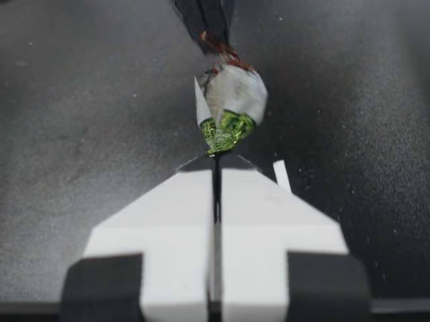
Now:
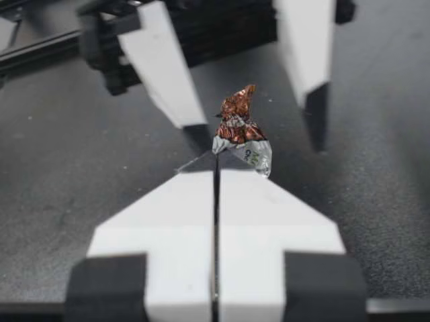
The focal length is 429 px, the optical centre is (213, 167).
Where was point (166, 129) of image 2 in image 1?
[174, 53]
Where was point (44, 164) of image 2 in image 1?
[52, 92]
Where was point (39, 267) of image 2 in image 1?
[61, 196]
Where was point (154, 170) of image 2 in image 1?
[165, 97]
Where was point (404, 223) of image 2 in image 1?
[415, 146]
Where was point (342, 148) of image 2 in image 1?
[357, 70]
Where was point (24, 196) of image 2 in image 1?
[36, 126]
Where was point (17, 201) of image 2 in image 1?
[30, 131]
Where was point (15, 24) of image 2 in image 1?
out of view
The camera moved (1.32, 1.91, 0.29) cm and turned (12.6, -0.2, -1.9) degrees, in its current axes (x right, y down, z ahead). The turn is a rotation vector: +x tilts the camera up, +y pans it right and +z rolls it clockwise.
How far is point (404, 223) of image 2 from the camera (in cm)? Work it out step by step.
Match in image 1: (415, 146)
Lens distortion: small
With the camera's turn undone = (415, 146) rotated by (-12.6, 0.2, 1.9) degrees = (419, 248)
Disparity in y = 248 − 223 = 25 px
Pixels from centre = 248 − 167 = 81 px
Depth = (focal length × move down − pixels from centre × move ahead) ÷ disparity = (429 × 1.91 − 81 × 0.29) ÷ 25 = (819.39 − 23.49) ÷ 25 = 795.9 ÷ 25 = 31.8 cm
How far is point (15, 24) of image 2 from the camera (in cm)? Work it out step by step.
Match in image 1: out of view, so can't triangulate
Depth by eye ≈ 68.6 cm
